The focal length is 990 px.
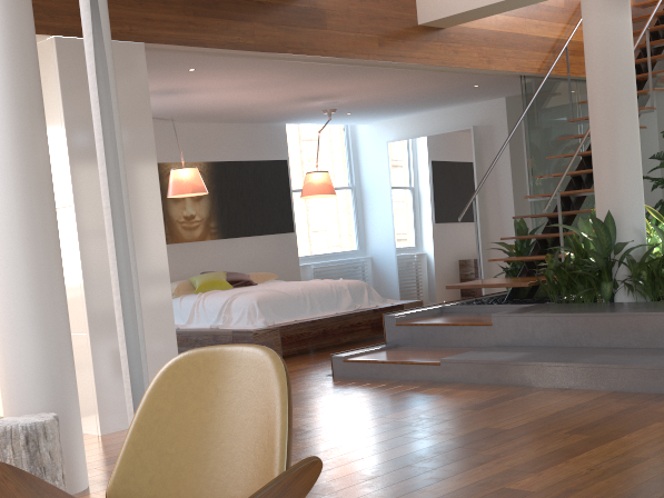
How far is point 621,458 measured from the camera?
4013 millimetres

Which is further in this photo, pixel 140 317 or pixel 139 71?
pixel 139 71

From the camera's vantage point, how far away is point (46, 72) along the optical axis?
223 inches

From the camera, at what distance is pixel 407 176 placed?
12105 mm

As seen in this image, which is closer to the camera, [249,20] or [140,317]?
[140,317]

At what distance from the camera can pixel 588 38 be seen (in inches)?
269

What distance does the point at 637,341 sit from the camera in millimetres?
6026

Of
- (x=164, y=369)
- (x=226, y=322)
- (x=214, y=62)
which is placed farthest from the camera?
(x=226, y=322)

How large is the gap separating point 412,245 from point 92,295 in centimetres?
690

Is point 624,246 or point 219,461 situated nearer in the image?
point 219,461

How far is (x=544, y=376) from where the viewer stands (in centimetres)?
581

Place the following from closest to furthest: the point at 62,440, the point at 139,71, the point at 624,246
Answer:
the point at 62,440 → the point at 139,71 → the point at 624,246

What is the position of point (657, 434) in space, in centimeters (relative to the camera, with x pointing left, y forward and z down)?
(-146, 438, 83)

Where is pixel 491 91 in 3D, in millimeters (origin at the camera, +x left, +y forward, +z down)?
(-1680, 10568, -1656)

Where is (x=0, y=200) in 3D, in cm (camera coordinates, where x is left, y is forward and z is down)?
(140, 419, -20)

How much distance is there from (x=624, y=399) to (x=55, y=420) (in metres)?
2.99

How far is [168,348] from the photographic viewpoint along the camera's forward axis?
5.99m

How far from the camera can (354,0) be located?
7322mm

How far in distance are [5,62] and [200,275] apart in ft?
18.4

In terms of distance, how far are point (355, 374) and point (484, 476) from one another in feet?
9.89

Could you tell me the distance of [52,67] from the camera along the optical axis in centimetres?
562

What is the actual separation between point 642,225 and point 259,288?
3766 millimetres

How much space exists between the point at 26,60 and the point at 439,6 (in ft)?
13.6
